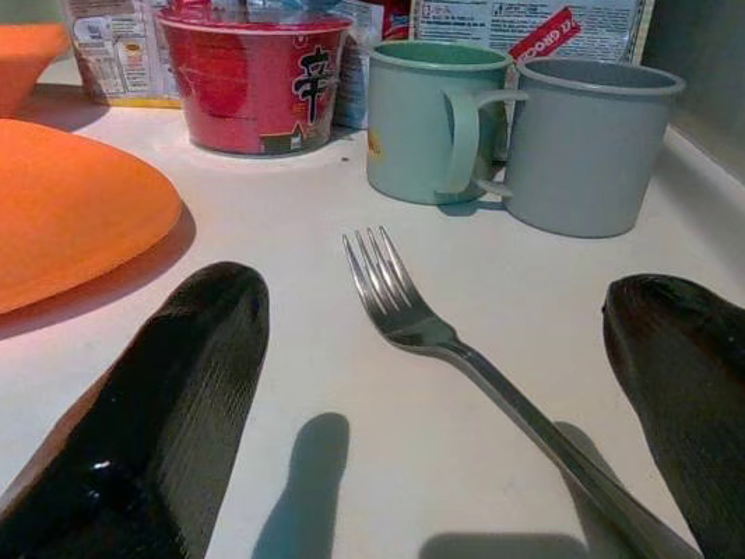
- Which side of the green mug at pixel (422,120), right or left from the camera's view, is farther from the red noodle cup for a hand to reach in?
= right
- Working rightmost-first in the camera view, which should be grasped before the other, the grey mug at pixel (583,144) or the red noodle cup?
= the grey mug
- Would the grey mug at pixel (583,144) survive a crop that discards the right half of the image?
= no
